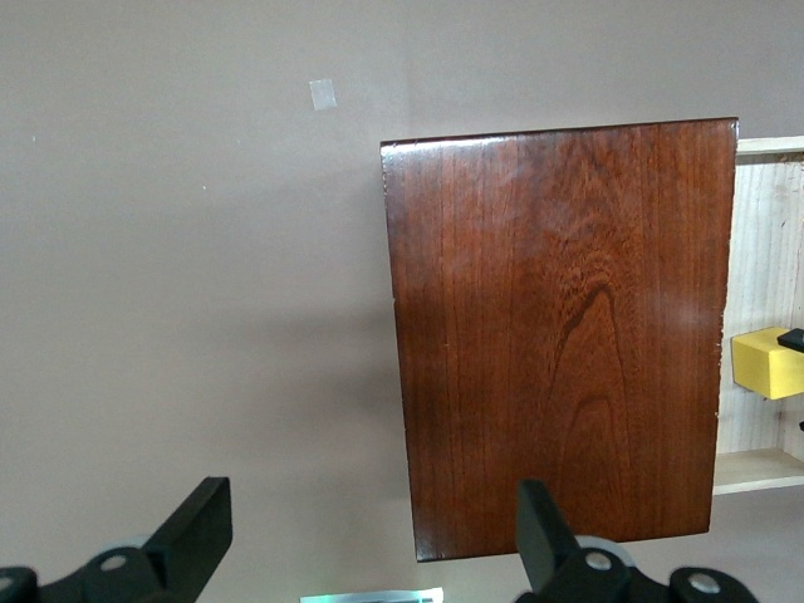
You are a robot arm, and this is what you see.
What is the Euclidean distance from the gripper fingertips to the yellow block? Use cm.
43.3 cm
